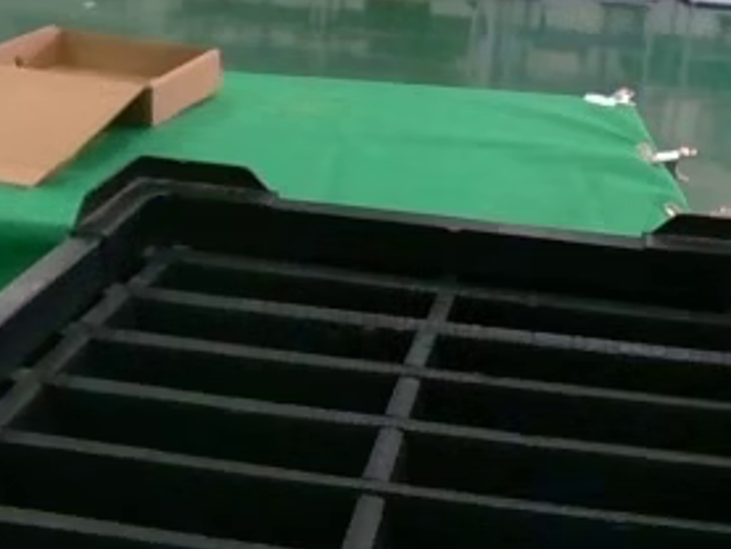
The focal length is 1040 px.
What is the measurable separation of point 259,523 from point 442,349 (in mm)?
123

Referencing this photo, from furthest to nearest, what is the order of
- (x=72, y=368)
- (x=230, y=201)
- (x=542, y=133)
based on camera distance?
(x=542, y=133) > (x=230, y=201) > (x=72, y=368)

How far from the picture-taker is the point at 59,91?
3.918 feet

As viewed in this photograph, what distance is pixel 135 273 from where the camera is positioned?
1.639ft

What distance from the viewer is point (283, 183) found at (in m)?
1.07

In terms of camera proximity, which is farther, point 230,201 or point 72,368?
point 230,201

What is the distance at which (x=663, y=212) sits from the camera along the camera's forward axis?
1034 mm

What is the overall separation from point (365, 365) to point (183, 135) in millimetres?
826

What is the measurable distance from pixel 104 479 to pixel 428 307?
17.8 cm

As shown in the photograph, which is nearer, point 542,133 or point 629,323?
point 629,323

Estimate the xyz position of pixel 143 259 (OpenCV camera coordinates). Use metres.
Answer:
(-0.104, -0.008, 0.507)

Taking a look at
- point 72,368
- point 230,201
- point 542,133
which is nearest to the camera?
point 72,368

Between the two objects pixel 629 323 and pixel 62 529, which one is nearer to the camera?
pixel 62 529

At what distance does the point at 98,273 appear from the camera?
1.541 ft

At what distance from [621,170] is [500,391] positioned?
2.614 feet

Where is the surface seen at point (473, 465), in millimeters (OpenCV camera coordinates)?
(40, 68, 378)

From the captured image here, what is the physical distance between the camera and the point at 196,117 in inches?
49.72

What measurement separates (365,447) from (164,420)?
2.99 inches

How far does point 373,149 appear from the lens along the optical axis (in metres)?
1.19

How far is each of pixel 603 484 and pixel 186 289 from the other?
0.742 feet

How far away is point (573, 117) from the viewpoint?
4.401ft

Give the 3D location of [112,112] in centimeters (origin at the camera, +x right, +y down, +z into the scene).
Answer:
(-26.9, -17.6, 113.1)

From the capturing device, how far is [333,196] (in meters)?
1.04
